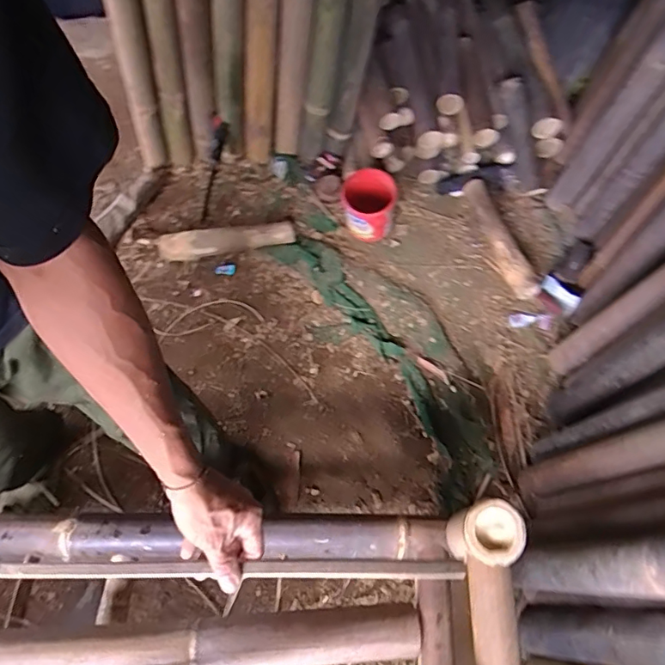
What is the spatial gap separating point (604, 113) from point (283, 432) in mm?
1128

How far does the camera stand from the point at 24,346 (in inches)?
23.06

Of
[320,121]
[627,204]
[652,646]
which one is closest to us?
[652,646]

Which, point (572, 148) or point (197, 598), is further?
point (572, 148)

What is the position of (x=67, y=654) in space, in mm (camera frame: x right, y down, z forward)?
(-363, 442, 701)

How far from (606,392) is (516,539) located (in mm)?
494

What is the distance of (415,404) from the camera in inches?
48.18

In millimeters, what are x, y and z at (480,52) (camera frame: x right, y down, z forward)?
(431, -811, 1451)

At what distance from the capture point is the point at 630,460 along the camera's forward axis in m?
0.837

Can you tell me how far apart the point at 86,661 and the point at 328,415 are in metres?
0.672

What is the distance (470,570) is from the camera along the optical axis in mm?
665

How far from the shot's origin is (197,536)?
0.470m

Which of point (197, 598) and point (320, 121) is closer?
point (197, 598)

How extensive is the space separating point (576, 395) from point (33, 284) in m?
1.051

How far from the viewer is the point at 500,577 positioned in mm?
658

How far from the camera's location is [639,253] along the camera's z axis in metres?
1.076

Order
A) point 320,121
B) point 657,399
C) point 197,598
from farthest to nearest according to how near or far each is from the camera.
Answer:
1. point 320,121
2. point 197,598
3. point 657,399

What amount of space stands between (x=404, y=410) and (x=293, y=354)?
0.316m

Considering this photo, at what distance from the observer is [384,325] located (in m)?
1.303

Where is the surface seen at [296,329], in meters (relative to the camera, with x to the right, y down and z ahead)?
(-0.093, -0.007, 1.326)

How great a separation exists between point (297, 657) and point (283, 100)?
127.1cm

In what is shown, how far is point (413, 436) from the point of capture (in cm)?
118.9

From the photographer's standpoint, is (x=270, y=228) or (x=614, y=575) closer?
(x=614, y=575)
